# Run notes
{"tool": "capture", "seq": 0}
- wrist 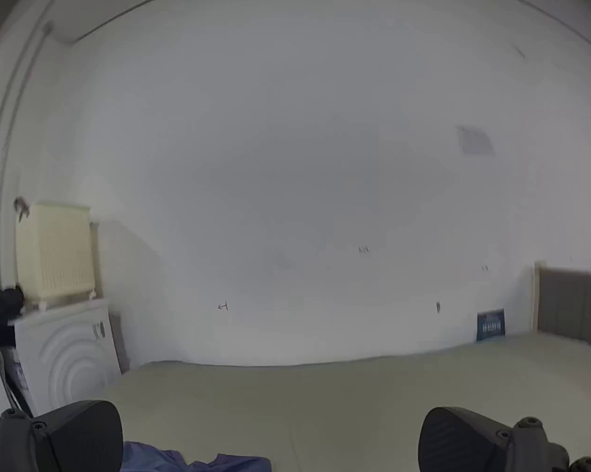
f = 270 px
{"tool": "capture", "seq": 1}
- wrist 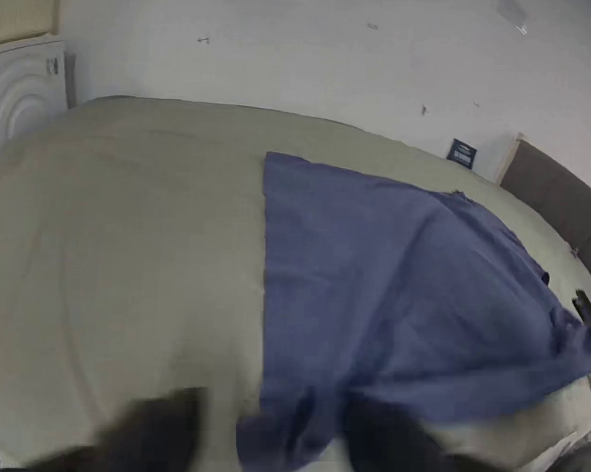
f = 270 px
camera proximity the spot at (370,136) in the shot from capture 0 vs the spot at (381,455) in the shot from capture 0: The spot at (381,455) in the shot from capture 0
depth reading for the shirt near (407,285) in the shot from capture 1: 0.280 m
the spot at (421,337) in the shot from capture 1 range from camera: 0.227 m
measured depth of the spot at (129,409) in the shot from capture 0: 0.672 m
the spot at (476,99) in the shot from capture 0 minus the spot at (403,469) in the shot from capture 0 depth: 0.790 m
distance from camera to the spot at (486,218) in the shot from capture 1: 0.514 m
